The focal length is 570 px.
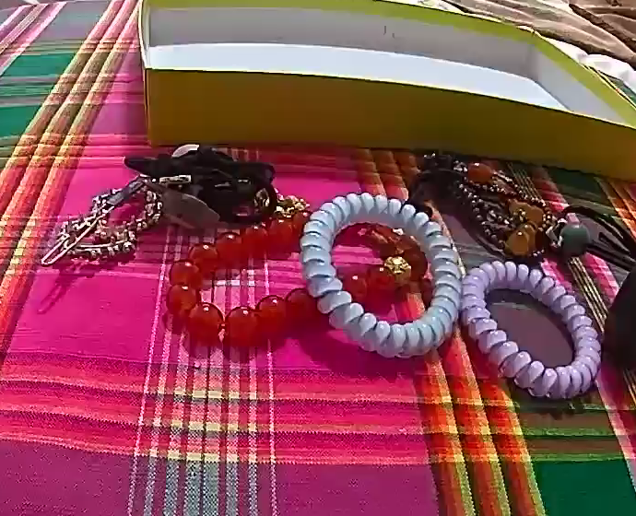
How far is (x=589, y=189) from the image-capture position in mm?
275

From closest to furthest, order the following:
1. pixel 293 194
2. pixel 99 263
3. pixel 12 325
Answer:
pixel 12 325 < pixel 99 263 < pixel 293 194

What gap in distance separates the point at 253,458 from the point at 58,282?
0.08 m

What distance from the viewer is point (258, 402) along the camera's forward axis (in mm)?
138

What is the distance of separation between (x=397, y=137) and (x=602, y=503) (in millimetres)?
170

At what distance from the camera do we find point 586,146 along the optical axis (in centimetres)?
27.4

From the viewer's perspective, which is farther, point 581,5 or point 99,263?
point 581,5

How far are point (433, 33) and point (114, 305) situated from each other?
0.32 meters

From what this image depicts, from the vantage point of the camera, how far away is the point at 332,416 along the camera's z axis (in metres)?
0.14

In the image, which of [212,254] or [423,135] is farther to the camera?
[423,135]

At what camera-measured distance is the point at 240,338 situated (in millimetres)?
149

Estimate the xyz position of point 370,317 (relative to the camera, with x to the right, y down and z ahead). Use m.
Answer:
(0.014, 0.016, 0.152)

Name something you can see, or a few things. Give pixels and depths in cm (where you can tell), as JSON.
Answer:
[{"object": "silver chain", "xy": [106, 226]}, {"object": "purple spiral tie", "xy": [558, 378]}, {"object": "empty yellow box", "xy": [373, 97], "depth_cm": 23.3}, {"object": "red bead bracelet", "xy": [239, 317]}, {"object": "brown beaded necklace", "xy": [502, 216]}, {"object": "blue spiral tie", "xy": [318, 272]}]

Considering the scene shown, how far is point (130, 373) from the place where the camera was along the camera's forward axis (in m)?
0.14

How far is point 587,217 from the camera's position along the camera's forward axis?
0.24 meters

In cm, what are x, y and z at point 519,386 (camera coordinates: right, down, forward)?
(6.1, 3.5, 15.9)

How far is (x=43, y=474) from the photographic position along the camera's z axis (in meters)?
0.11

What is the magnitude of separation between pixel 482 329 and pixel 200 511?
98mm
